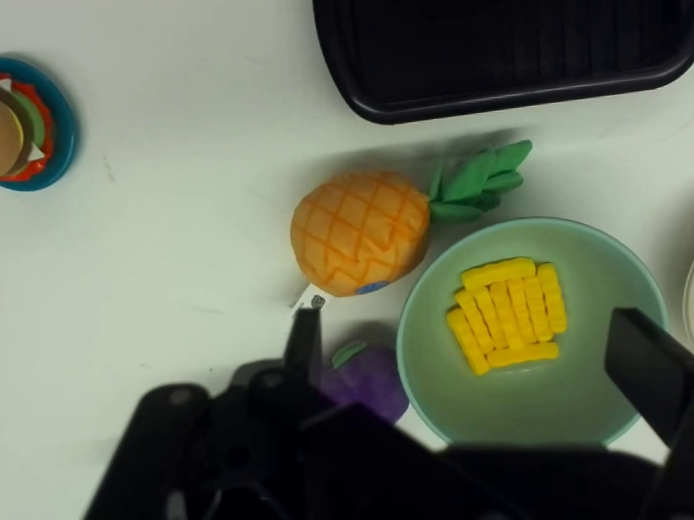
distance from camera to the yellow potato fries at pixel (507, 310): 39 cm.
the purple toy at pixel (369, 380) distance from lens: 38 cm.
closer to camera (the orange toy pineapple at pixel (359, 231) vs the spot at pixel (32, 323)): The orange toy pineapple at pixel (359, 231).
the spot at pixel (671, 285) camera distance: 40 cm.
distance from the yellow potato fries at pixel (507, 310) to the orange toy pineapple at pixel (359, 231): 14 cm.
